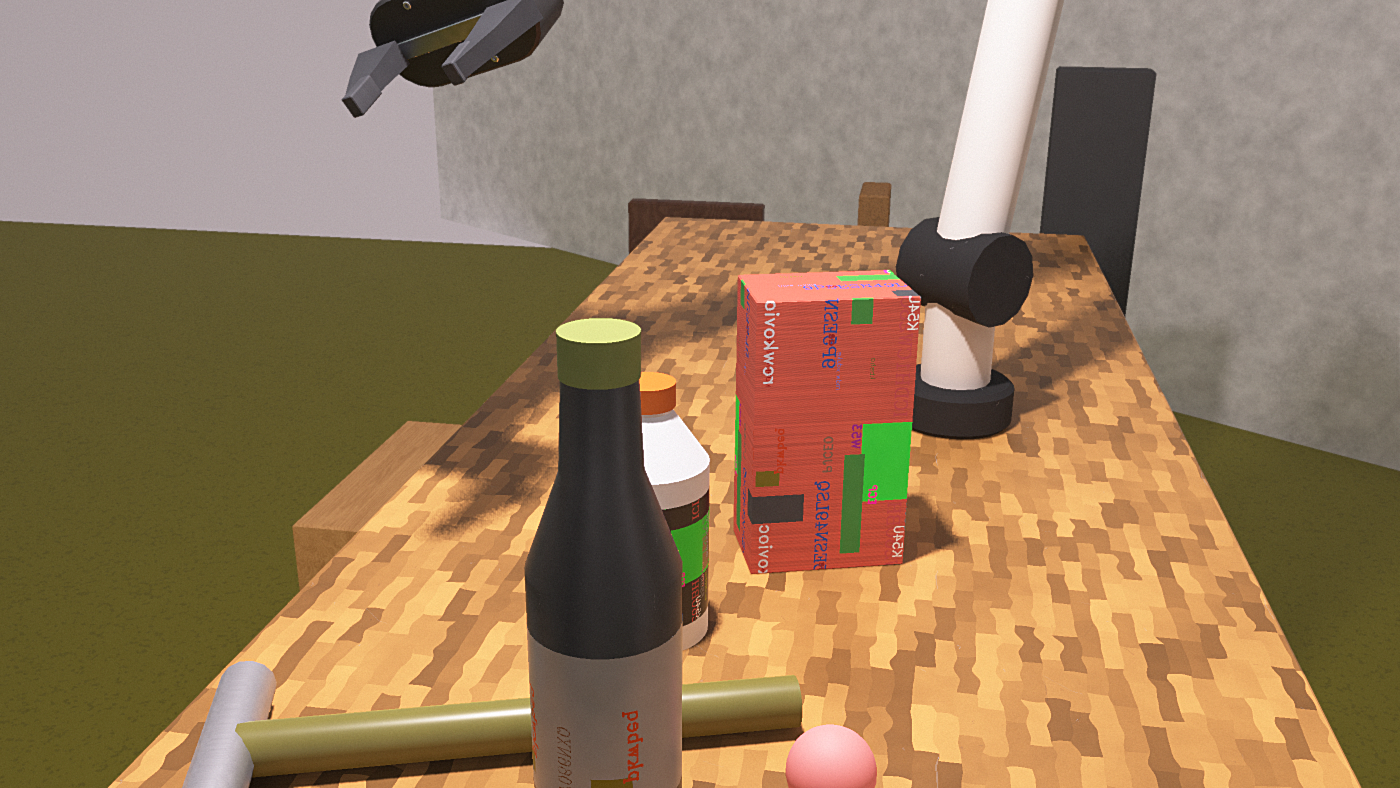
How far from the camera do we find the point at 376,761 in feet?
1.87

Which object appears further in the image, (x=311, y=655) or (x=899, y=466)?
(x=899, y=466)

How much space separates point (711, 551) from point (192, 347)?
364.0 cm

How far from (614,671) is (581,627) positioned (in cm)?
2.2

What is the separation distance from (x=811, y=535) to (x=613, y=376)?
0.35m

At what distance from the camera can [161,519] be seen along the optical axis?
9.311 feet

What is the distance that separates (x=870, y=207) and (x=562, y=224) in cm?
305.9

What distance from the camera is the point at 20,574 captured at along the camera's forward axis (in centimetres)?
259.0

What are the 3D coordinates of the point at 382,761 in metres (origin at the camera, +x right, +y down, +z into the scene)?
(-0.145, 0.168, 0.570)

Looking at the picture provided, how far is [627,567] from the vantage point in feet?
1.47

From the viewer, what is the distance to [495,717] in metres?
0.58

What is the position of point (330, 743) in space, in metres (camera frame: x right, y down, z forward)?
(-0.167, 0.158, 0.563)

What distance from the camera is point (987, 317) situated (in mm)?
936

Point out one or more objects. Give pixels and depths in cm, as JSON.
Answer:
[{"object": "bottle", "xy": [603, 584], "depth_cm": 44.7}, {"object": "box", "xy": [823, 418], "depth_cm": 72.9}]

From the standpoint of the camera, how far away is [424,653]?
2.203 feet

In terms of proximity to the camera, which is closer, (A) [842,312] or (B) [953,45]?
(A) [842,312]

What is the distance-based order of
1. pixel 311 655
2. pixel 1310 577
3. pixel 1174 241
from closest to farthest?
pixel 311 655, pixel 1310 577, pixel 1174 241

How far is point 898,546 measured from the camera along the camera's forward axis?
766mm
